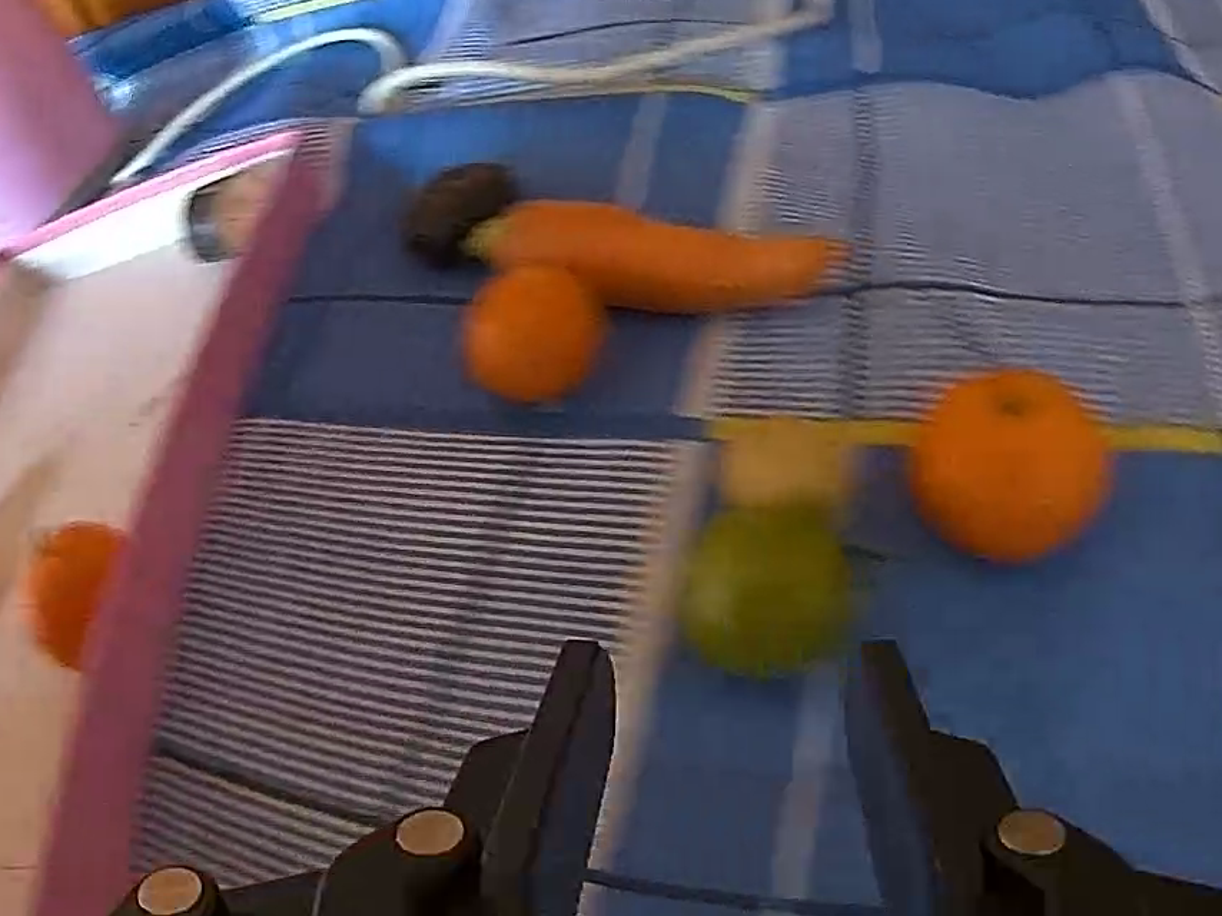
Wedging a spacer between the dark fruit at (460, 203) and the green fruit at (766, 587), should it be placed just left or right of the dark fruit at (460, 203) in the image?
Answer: right
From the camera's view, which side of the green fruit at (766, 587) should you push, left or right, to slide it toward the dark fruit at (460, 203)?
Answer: right
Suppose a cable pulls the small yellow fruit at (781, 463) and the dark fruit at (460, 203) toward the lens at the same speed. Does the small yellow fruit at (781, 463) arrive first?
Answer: yes
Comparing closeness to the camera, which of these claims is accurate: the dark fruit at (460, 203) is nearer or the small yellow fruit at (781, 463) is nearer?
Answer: the small yellow fruit is nearer
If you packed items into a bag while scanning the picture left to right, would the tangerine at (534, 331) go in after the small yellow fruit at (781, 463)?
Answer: no
